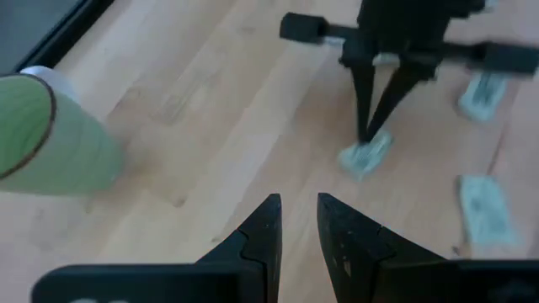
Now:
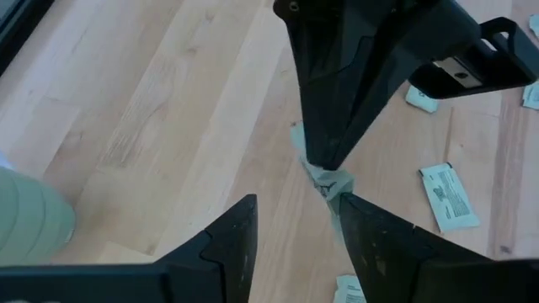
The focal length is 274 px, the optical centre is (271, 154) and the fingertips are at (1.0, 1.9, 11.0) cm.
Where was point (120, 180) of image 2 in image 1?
[166, 136]
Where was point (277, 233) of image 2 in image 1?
[299, 211]
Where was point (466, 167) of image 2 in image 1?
[510, 182]
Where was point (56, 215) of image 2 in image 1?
[107, 158]
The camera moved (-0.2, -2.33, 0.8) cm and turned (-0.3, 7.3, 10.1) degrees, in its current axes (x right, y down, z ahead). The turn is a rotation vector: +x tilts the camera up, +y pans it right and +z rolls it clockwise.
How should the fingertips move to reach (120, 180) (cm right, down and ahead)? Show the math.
Match in image 1: (166, 136)
Lens distortion: small
Without the rotation = (166, 136) rotated by (0.3, -7.3, -10.1) degrees = (122, 156)
Parallax in y = 156 - 180 = -24 px
Pixels from centre = 156 - 154 = 2 px
Depth = (focal length · move down - pixels from centre · move ahead) / parallax = (274 · (-2.33) - 2 · 0.8) / (-24) = (-638.42 - 1.6) / (-24) = -640.02 / (-24) = 26.7 cm
Right of the camera ≈ -15.0 cm
Down from the camera ≈ 2.6 cm
From the fingertips = (right, down, depth) - fingertips = (-15.0, 2.6, 26.7) - (1.0, 1.9, 11.0) = (-16.0, 0.7, 15.7) cm
Between the fingers? no
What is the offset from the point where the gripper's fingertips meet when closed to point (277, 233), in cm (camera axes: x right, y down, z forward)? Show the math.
Match in image 1: (299, 211)
Lens distortion: small
Without the rotation = (299, 211) rotated by (0.3, -7.3, -10.1) degrees = (274, 206)
Parallax in y = 206 - 233 = -27 px
Pixels from centre = 206 - 154 = 52 px
Depth = (focal length · move down - pixels from centre · move ahead) / parallax = (274 · (-2.33) - 52 · 0.8) / (-27) = (-638.42 - 41.6) / (-27) = -680.02 / (-27) = 25.2 cm
Right of the camera = (x - centre x) · depth / focal length = (277 - 271) · 25.2 / 274 = 0.6 cm
Down from the camera = (y - centre y) · depth / focal length = (233 - 154) · 25.2 / 274 = 7.3 cm
From the fingertips = (right, down, depth) - fingertips = (0.6, 7.3, 25.2) - (1.0, 1.9, 11.0) = (-0.4, 5.4, 14.2) cm
Between the fingers? no
